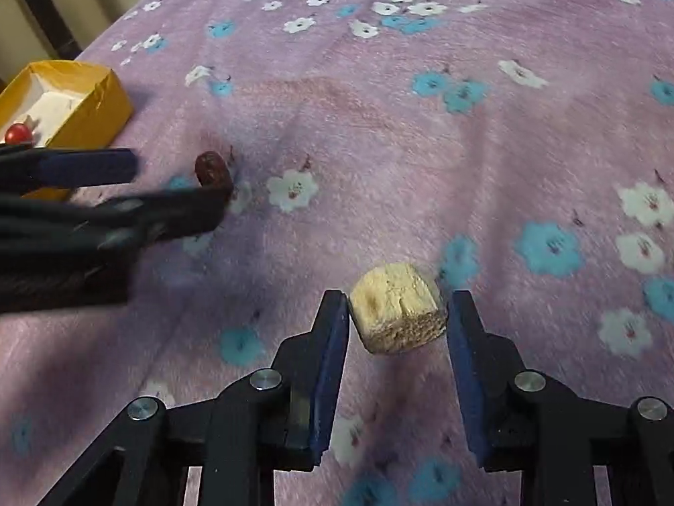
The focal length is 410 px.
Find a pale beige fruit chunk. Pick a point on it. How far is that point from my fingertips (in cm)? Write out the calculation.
Where the fingertips would meet: at (395, 309), depth ≈ 12.9 cm
Pale beige fruit chunk: at (396, 309), depth ≈ 10.8 cm
Ahead = object depth - fingertip depth = 10.8 - 12.9 = -2.1 cm
Right of the fingertips ≈ 0.0 cm
Down from the fingertips ≈ -0.6 cm
Distance = √(ahead² + right² + down²) = √((-2.1)² + 0.0² + (-0.6)²) = 2.2 cm
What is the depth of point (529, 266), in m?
0.146
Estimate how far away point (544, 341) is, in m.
0.128
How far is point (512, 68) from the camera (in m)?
0.213
